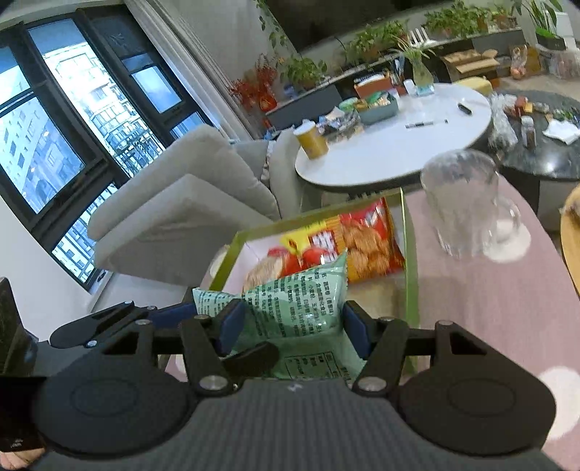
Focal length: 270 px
What's the distance to pixel (130, 161) from the camera position? Tell me briefly.
Close to 145.4 centimetres.
From where this photo was taken, how far away is pixel (457, 209)? Tell me briefly.
That's 22.7 centimetres.
Could you tell me how far apart pixel (365, 20) and pixel (457, 209) really are? Tell me briefly.
I get 238.7 centimetres.
Range to pixel (110, 166)? Tell me briefly.
Roughly 124.0 centimetres from the viewpoint.
